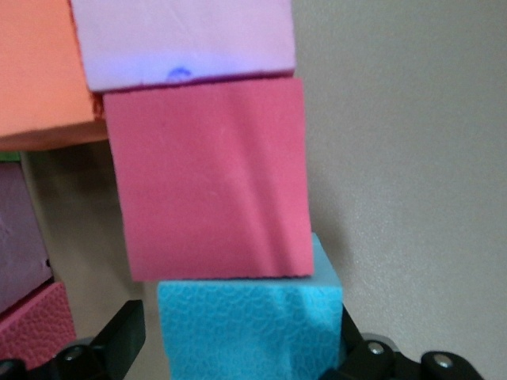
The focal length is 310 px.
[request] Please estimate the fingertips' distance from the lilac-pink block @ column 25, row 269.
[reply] About 0.104m.
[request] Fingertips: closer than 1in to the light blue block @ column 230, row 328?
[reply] no
